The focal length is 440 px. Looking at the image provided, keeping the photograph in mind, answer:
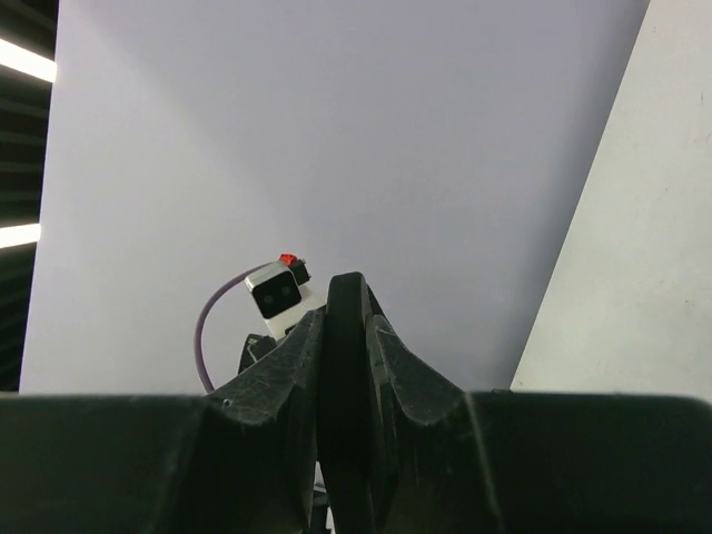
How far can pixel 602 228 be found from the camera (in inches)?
26.38

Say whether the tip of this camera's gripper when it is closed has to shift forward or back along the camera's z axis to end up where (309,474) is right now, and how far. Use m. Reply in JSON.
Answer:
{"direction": "back", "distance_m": 0.064}

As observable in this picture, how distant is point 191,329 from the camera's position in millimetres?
826

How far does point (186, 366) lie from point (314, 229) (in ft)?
1.194

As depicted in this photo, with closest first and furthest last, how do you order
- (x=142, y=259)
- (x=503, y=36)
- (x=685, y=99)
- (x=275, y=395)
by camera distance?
(x=275, y=395)
(x=685, y=99)
(x=503, y=36)
(x=142, y=259)

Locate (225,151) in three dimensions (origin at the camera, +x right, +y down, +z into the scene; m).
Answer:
(-0.224, -0.198, 0.763)

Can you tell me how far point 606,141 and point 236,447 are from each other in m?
0.827

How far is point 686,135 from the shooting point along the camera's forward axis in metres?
0.546

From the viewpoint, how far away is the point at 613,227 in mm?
644

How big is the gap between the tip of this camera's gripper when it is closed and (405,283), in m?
0.681

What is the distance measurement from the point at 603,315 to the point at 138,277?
775mm

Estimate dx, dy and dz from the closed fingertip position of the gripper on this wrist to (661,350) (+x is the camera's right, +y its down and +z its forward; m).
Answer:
(0.359, 0.080, 0.352)

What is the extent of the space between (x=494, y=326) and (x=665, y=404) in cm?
85.5

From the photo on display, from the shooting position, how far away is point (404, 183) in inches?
30.93

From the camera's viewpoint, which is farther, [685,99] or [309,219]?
[309,219]

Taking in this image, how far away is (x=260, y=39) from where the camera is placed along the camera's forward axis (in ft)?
2.394

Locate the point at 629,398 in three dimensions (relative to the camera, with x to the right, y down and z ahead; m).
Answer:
(0.022, 0.011, 0.034)

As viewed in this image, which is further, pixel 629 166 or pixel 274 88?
pixel 274 88

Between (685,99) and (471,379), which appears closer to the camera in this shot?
(685,99)

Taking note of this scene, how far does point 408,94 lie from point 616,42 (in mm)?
370

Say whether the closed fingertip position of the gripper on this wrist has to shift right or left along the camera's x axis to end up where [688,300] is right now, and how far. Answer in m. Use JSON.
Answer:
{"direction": "right", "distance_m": 0.376}

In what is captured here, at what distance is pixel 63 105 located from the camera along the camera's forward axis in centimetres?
74.1

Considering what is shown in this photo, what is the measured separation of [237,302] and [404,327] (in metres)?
0.318

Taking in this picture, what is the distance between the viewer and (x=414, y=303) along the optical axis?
2.730ft

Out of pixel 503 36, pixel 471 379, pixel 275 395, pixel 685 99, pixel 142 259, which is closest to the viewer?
pixel 275 395

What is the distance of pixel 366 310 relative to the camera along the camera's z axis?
5.44 inches

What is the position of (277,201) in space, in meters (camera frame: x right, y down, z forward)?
(-0.136, -0.114, 0.783)
